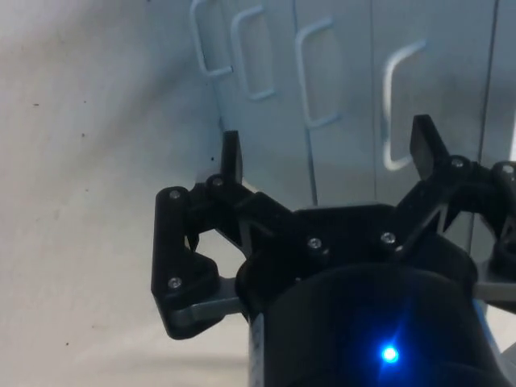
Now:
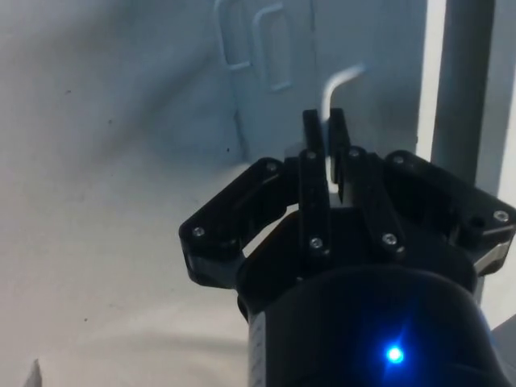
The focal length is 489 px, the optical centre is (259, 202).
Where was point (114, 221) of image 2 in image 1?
[94, 239]
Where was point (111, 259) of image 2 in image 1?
[92, 279]
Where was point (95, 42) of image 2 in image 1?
[62, 50]
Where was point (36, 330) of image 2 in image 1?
[15, 357]
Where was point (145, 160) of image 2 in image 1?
[124, 173]
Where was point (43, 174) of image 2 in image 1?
[13, 194]
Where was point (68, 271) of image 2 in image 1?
[45, 294]
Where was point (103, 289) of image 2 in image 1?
[85, 311]
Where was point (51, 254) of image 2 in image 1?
[26, 277]
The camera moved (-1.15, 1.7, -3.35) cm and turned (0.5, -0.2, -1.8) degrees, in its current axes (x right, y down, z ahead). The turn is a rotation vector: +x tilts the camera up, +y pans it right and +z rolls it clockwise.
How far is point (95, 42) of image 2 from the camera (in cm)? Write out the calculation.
Match in image 1: (62, 50)
Lens distortion: small
Without the rotation = (62, 50) rotated by (-0.5, 0.2, 1.8) degrees = (69, 49)
Parallax in x = 69 - 95 = -26 px
Pixels from centre = 69 - 259 = -190 px
Depth = (focal length · move right - pixels from centre · move ahead) / parallax = (489 · (-1.15) - (-190) · (-3.35)) / (-26) = (-562.35 - 636.5) / (-26) = -1198.85 / (-26) = 46.1 cm
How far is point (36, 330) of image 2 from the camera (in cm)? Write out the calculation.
Match in image 1: (15, 357)
Lens distortion: small
Without the rotation = (15, 357) rotated by (-0.5, 0.2, 1.8) degrees = (12, 354)
Parallax in x = 12 - 36 = -24 px
Pixels from centre = 12 - 259 = -247 px
Depth = (focal length · move right - pixels from centre · move ahead) / parallax = (489 · (-1.15) - (-247) · (-3.35)) / (-24) = (-562.35 - 827.45) / (-24) = -1389.8 / (-24) = 57.9 cm
